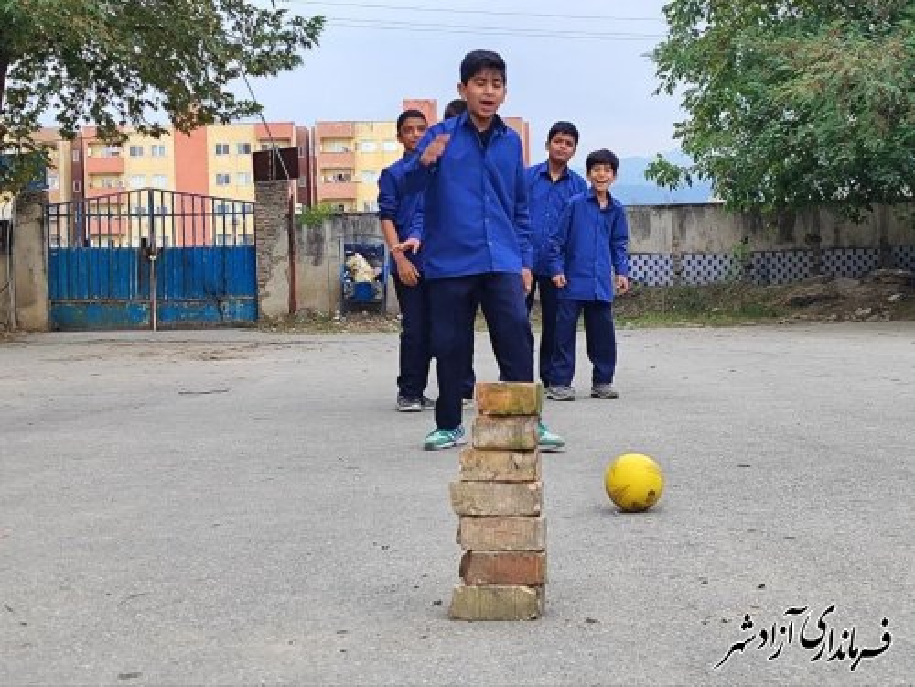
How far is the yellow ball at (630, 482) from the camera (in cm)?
473.8
